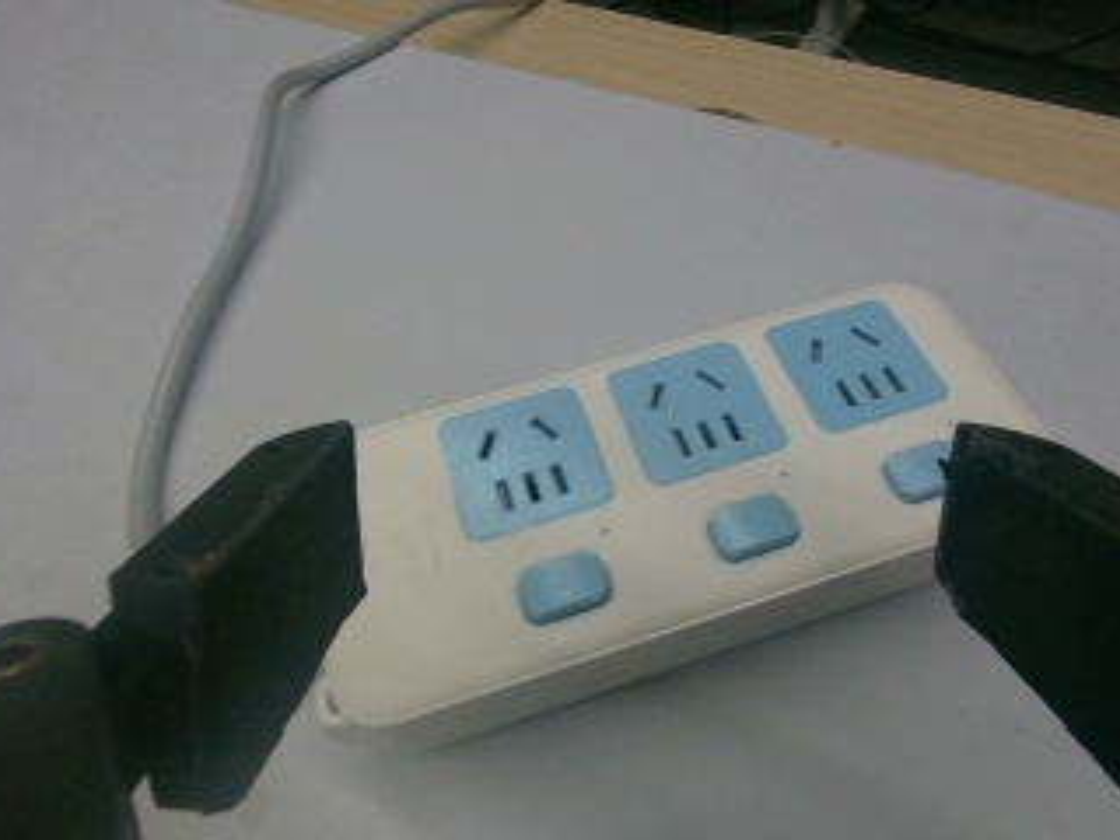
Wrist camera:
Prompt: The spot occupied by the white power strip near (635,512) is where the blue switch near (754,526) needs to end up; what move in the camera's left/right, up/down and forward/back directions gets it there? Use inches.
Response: left: 1.0 inches, then up: 0.1 inches, then forward: 0.2 inches

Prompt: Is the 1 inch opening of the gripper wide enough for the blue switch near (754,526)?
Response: yes

